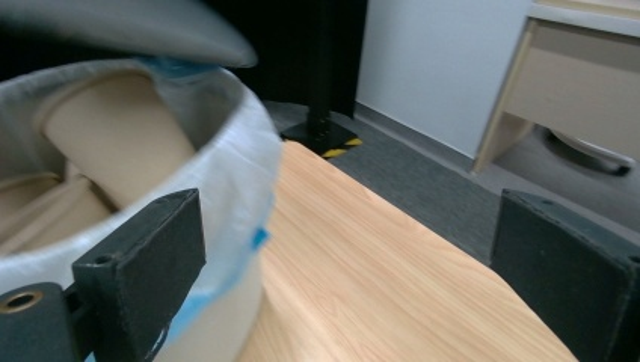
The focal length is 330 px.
Check which of the surface at 423,303 and the cup at pixel 113,136 is farther from the camera. The surface at 423,303 lies farther out.
Looking at this photo, would you say the surface at 406,124 is nearer to the camera than the surface at 311,323? Write 1 for yes and 0 for no. 0
In terms of distance from the camera, does the surface at 91,245 exceed the surface at 375,255? Write 1 for yes and 0 for no. 0
Which lies at a shorter distance from the camera: the surface at 349,128 or the surface at 430,195? The closer one is the surface at 430,195.
How far are the surface at 375,255 and the cup at pixel 113,136 from each other? About 32.5 cm, straight-line.
How far is the surface at 406,124 from the surface at 423,303? They're about 141.2 cm apart.
If I drew a straight line from the surface at 349,128 to the surface at 311,323, how long would it be? That's roughly 154.0 cm.
